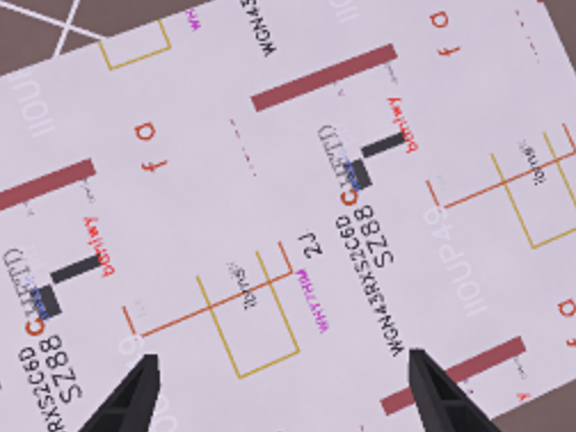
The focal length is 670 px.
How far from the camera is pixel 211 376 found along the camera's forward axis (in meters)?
0.270

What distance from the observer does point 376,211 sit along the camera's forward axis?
288 mm

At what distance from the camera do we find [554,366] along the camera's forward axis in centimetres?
28.7

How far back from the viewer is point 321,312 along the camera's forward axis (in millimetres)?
279

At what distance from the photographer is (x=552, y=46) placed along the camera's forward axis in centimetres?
30.7
